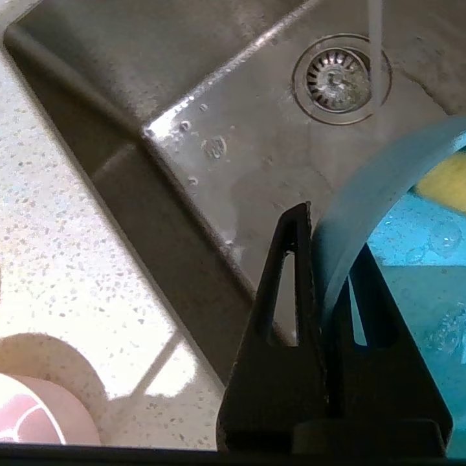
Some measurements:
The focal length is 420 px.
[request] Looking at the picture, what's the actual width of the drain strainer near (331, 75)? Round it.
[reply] About 9 cm.
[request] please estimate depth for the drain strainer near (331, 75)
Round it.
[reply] About 47 cm.
